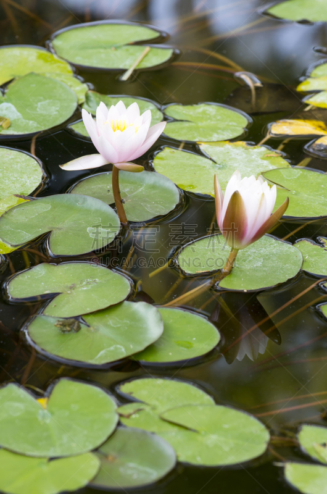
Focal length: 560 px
Q1. Looking at the flower stem at pixel (118, 196), how wide is it? Answer in a sentence.
A1. The real-world width of the flower stem at pixel (118, 196) is close to 9mm.

Q2. How far do you reckon the flower stem at pixel (118, 196) is from the pink water lily bud at pixel (117, 136)? Answer in a sentence.
A2. Going straight from the flower stem at pixel (118, 196) to the pink water lily bud at pixel (117, 136) covers 96mm.

